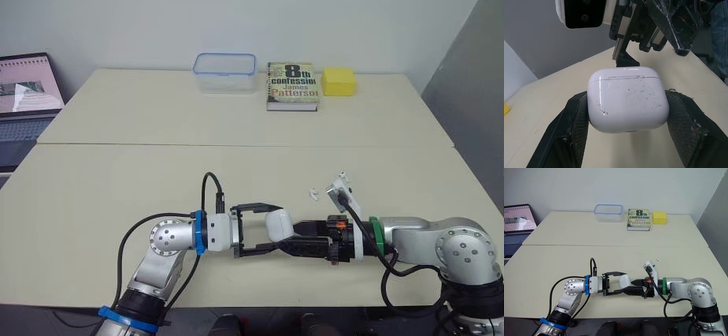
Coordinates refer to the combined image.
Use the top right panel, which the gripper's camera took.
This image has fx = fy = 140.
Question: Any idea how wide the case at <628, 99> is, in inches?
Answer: 1.9 inches.

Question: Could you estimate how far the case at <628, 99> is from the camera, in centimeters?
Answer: 8.1 centimeters.

